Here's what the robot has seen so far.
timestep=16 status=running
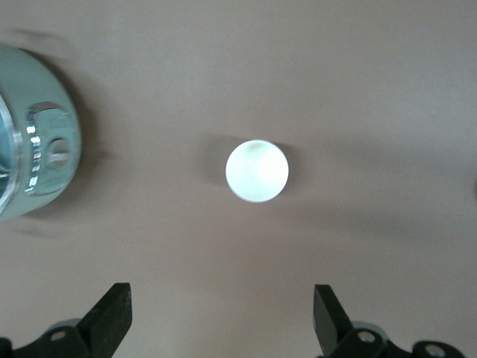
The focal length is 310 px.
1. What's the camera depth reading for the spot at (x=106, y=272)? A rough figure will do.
Roughly 0.54 metres.
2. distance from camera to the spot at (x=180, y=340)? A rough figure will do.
Roughly 0.55 metres.
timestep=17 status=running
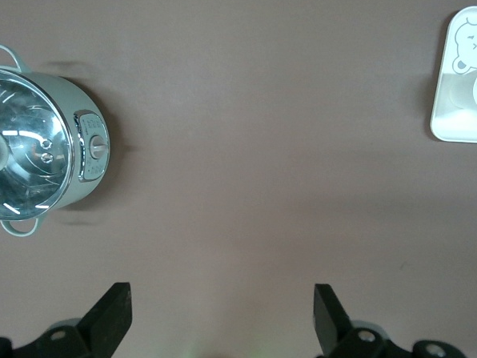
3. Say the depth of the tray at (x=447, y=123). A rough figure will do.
Roughly 0.55 metres.
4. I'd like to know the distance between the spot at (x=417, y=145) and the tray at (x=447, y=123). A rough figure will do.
Roughly 0.06 metres.
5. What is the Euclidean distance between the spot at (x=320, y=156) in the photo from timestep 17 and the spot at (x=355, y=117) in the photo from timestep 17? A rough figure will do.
Roughly 0.09 metres.
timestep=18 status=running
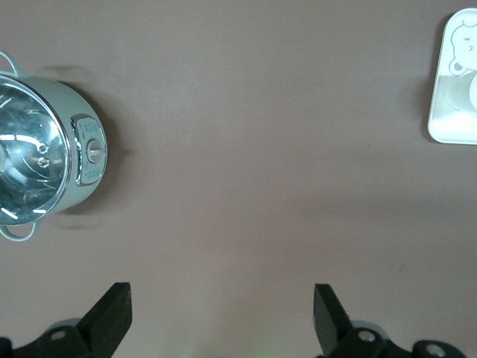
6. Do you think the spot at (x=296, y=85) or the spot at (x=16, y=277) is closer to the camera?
The spot at (x=296, y=85).
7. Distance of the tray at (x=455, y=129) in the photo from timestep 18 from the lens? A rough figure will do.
Roughly 0.55 metres.
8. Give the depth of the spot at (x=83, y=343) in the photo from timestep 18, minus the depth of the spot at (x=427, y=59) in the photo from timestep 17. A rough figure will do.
-0.43 metres.
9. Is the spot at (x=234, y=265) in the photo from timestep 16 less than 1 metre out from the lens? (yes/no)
Yes.
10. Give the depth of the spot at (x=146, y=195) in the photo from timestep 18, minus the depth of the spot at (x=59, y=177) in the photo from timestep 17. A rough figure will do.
0.10 metres.
